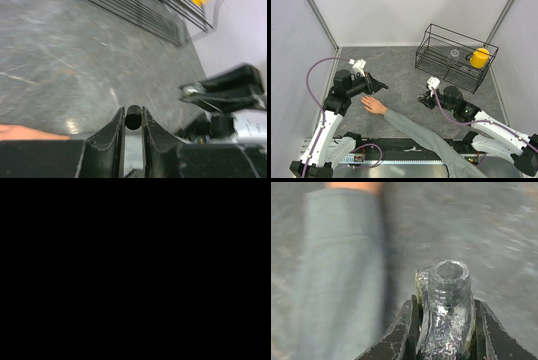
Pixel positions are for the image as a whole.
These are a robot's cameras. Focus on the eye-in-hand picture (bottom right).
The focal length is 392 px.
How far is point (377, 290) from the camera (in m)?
0.32
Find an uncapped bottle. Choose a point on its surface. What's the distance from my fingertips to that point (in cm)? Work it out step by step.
Where the fingertips would meet: at (450, 312), depth: about 14.9 cm
Uncapped bottle: at (445, 337), depth: about 11.1 cm
Forward = object depth - fingertip depth = 11.1 - 14.9 = -3.8 cm
Right of the fingertips: about -0.1 cm
Down from the fingertips: about 0.2 cm
Total distance = sqrt(forward^2 + right^2 + down^2) = sqrt((-3.8)^2 + (-0.1)^2 + 0.2^2) = 3.8 cm
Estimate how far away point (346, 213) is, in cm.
33.0
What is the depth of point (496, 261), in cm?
36.0
